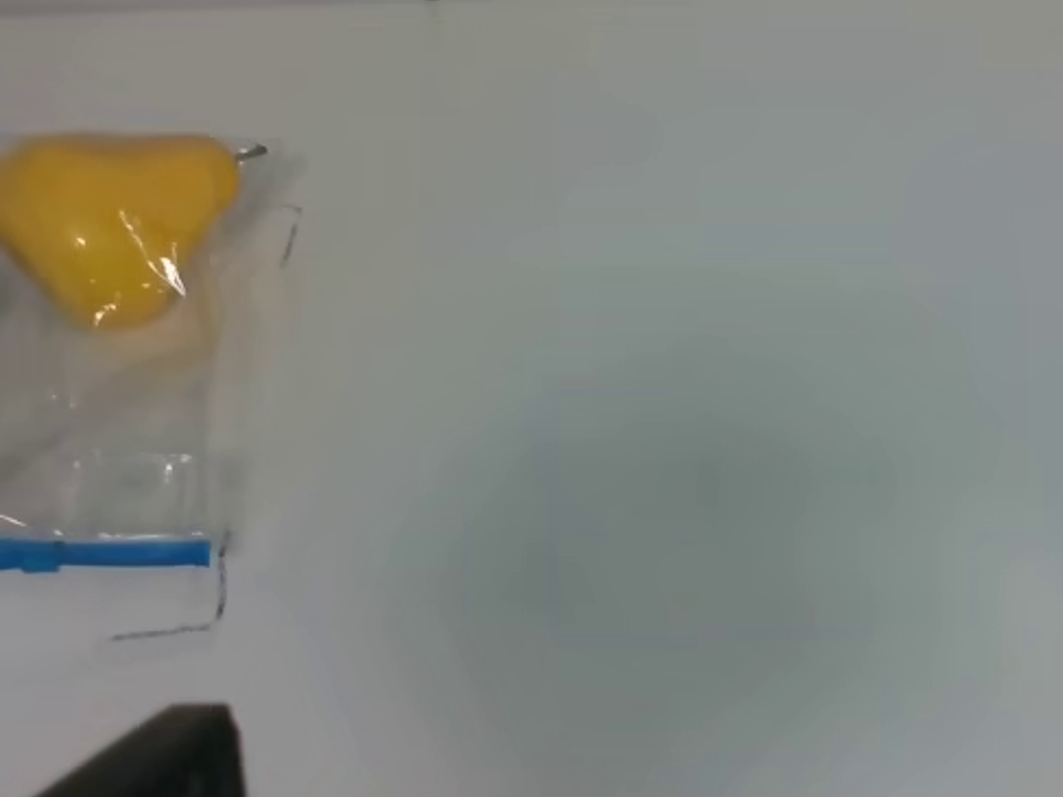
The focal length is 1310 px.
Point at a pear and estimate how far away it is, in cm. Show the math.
Position in the image: (112, 210)
Endpoints: (120, 136), (120, 328)
Span in pixels = 328 - 136 = 192 px
Real span ≈ 7.9 cm
Distance = focal length × real span / span in pixels = 1310 × 7.9 / 192 = 53.9 cm
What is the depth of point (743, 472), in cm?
49.0
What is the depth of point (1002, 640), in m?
0.437
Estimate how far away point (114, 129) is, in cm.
66.0
